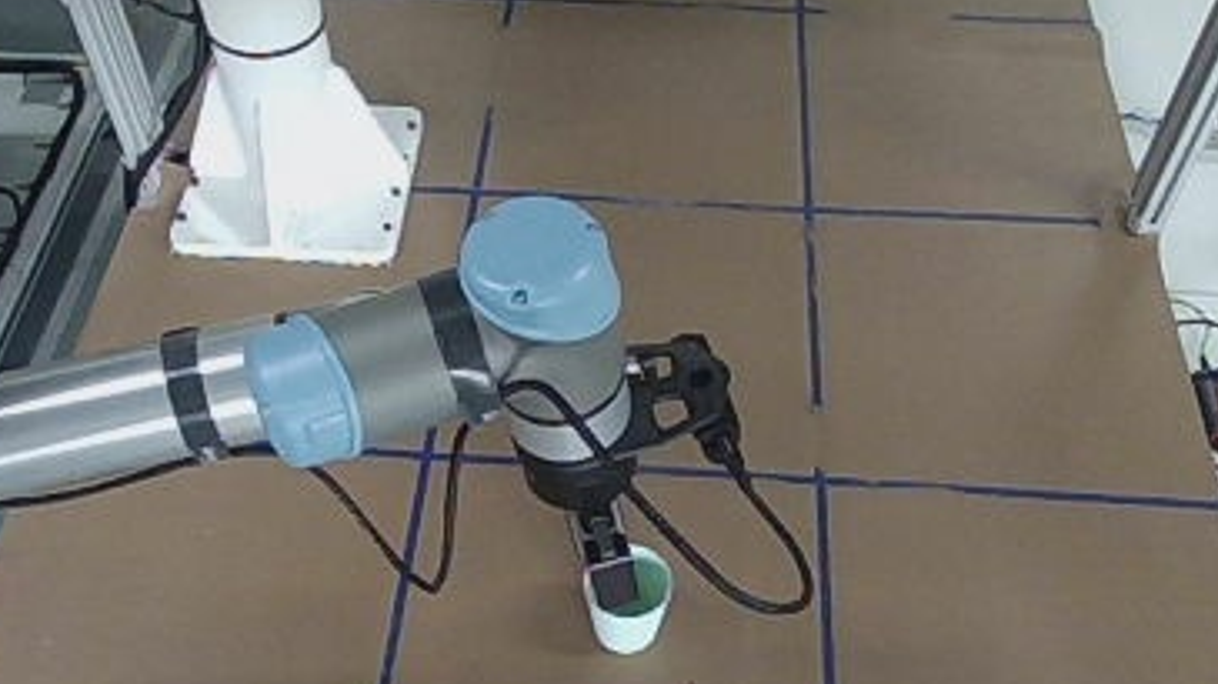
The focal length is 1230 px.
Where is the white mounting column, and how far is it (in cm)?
(281, 155), 136.0 cm
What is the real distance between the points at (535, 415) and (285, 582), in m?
0.57
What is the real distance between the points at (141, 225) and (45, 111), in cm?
149.9
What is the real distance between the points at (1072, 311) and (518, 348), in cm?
95.7
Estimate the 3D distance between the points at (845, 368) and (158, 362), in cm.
80.0
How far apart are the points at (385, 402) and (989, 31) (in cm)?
136.3
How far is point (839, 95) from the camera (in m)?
1.59
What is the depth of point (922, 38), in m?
1.66
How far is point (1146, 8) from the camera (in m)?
1.88
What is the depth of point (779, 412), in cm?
129.4
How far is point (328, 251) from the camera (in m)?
1.41
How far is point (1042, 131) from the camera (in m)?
1.56
